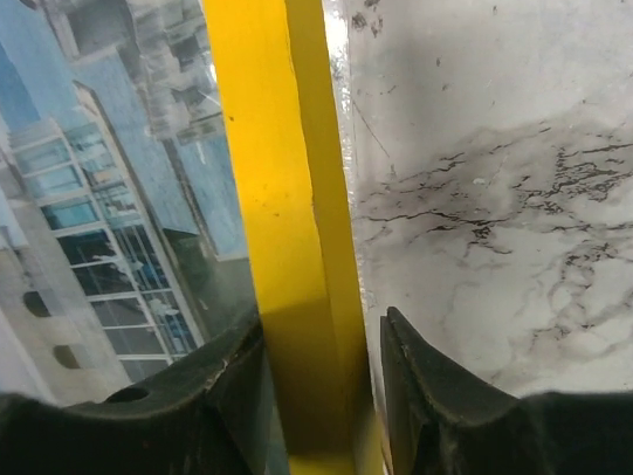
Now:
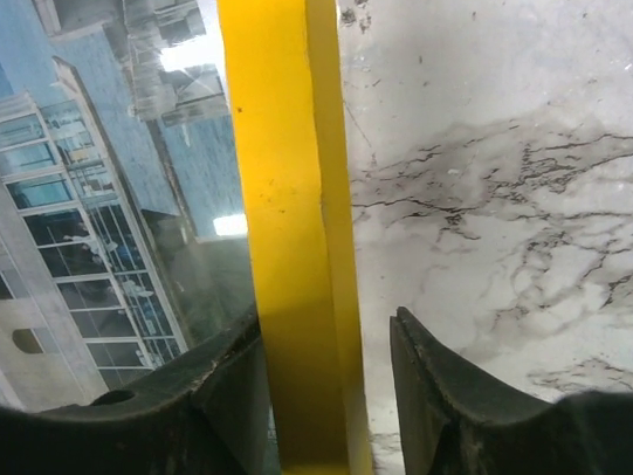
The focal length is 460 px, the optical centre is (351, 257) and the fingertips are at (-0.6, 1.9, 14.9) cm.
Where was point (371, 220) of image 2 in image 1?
[392, 235]
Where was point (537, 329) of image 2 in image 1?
[580, 350]
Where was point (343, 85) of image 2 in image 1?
[353, 93]
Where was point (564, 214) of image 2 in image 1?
[607, 224]
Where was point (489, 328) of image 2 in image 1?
[526, 349]
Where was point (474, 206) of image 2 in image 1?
[504, 218]
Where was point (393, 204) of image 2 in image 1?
[416, 217]
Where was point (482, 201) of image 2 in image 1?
[513, 212]
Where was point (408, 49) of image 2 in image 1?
[425, 51]
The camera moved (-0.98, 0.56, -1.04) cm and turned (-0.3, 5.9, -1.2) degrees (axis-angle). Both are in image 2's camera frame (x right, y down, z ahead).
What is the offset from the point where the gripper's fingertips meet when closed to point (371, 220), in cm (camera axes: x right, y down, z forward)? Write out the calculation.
Same point in image 1: (392, 235)
Lens distortion: small
With the camera's turn undone = (392, 235) rotated by (0.3, -5.9, 1.2) degrees = (345, 233)
Disparity in x = 345 - 371 = -26 px
Pixels from centre = 345 - 351 = -6 px
Depth = (focal length * move right - pixels from centre * move ahead) / disparity = (460 * (-0.98) - (-6) * (-1.04)) / (-26) = (-450.8 - 6.24) / (-26) = -457.04 / (-26) = 17.6 cm
Right of the camera = (x - centre x) * depth / focal length = (371 - 351) * 17.6 / 460 = 0.8 cm
Down from the camera = (y - centre y) * depth / focal length = (220 - 257) * 17.6 / 460 = -1.4 cm
Offset = (right, down, depth) - fingertips = (0.8, -1.4, 17.6) - (-0.6, 1.9, 14.9) = (1.4, -3.3, 2.7) cm
Between the fingers? no
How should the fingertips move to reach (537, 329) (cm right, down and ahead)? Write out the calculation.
Same point in image 1: (580, 350)
Lens distortion: small
With the camera's turn undone = (580, 350) rotated by (0.3, -5.9, 1.2) degrees = (522, 348)
Disparity in y = 348 - 329 = 19 px
Pixels from centre = 348 - 257 = 91 px
Depth = (focal length * move down - pixels from centre * move ahead) / disparity = (460 * 0.56 - 91 * (-1.04)) / 19 = (257.6 - (-94.64)) / 19 = 352.24 / 19 = 18.5 cm
Right of the camera = (x - centre x) * depth / focal length = (537 - 351) * 18.5 / 460 = 7.5 cm
Down from the camera = (y - centre y) * depth / focal length = (329 - 257) * 18.5 / 460 = 2.9 cm
Offset = (right, down, depth) - fingertips = (7.5, 2.9, 18.5) - (-0.6, 1.9, 14.9) = (8.1, 1.0, 3.6) cm
Between the fingers? no
